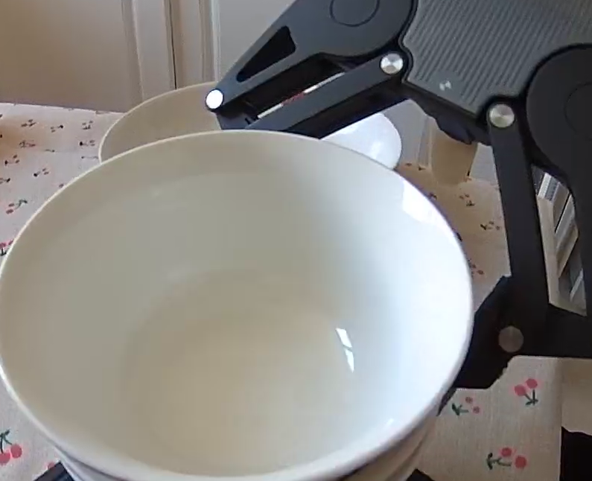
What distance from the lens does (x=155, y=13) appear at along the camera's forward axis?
978mm

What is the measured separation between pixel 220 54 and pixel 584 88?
3.122 feet

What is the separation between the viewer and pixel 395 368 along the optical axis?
13.6 centimetres

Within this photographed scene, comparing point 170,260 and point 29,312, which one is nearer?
point 29,312

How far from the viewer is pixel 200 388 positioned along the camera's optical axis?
5.57 inches

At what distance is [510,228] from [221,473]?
0.100 metres

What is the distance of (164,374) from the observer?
14.3cm

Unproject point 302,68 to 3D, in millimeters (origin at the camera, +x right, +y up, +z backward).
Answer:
(3, 60, -186)

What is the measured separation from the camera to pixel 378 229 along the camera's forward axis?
14.8 centimetres

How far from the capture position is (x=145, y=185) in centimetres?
15.3

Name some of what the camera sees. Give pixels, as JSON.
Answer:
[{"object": "plates", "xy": [156, 129]}]

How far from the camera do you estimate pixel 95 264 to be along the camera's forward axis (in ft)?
0.464

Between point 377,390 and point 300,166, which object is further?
point 300,166

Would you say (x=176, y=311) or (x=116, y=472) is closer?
(x=116, y=472)

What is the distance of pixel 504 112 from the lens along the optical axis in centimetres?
15.0

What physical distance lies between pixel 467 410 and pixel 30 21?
1193 mm

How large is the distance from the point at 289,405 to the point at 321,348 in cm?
2.0

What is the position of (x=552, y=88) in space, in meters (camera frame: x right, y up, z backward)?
(0.073, 0.045, -0.143)
